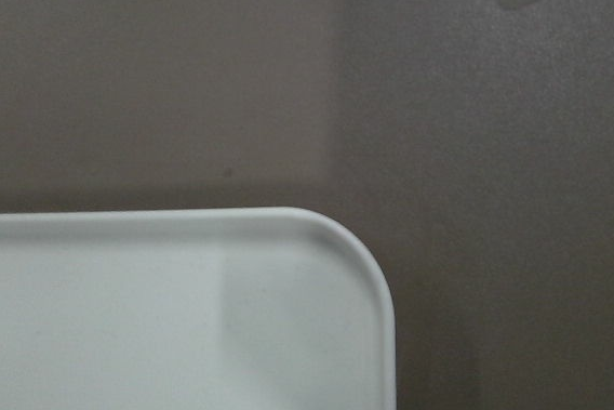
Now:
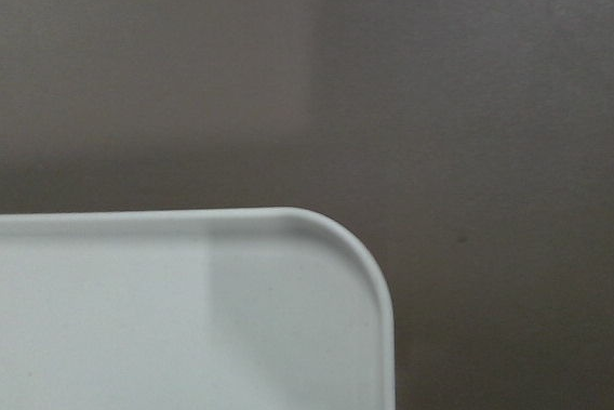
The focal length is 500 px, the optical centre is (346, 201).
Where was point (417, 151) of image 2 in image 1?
[199, 73]
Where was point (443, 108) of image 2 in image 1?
[231, 27]
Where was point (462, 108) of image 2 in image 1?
[250, 28]
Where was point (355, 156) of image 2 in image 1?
[135, 73]
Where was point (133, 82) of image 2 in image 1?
out of view
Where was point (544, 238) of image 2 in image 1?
[317, 180]
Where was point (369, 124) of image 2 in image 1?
[153, 39]
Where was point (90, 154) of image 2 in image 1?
out of view
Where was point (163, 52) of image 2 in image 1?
out of view
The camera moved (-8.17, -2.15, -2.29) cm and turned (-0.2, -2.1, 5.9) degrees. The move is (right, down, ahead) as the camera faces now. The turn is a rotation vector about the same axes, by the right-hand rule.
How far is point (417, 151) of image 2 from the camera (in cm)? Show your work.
Match in image 1: (199, 73)
Lens distortion: small
With the camera's turn undone = (199, 73) rotated by (0.2, 2.1, -5.9) degrees = (206, 87)
Parallax in x = 206 - 417 = -211 px
Pixels from centre = 206 - 346 = -140 px
Depth = (focal length * move right - pixels from centre * move ahead) / parallax = (500 * (-8.17) - (-140) * (-2.29)) / (-211) = (-4085 - 320.6) / (-211) = -4405.6 / (-211) = 20.9 cm
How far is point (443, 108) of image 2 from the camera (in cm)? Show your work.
Match in image 1: (231, 27)
Lens distortion: small
With the camera's turn undone = (231, 27) rotated by (0.2, 2.1, -5.9) degrees = (233, 38)
Parallax in x = 233 - 443 = -210 px
Pixels from centre = 233 - 346 = -113 px
Depth = (focal length * move right - pixels from centre * move ahead) / parallax = (500 * (-8.17) - (-113) * (-2.29)) / (-210) = (-4085 - 258.77) / (-210) = -4343.77 / (-210) = 20.7 cm
